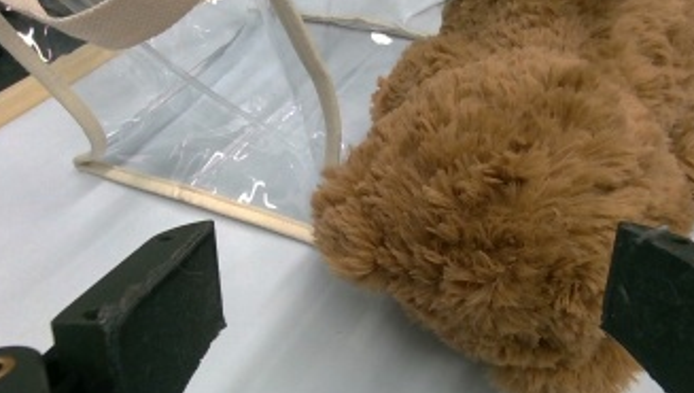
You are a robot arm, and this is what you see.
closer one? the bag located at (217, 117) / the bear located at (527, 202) The bear.
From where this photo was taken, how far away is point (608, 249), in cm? ~13.6cm.
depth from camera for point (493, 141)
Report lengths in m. ~0.147m.
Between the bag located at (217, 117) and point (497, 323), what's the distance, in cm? ~27.7cm.
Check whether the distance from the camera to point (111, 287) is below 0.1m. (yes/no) Yes.
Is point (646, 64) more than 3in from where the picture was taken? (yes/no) Yes.
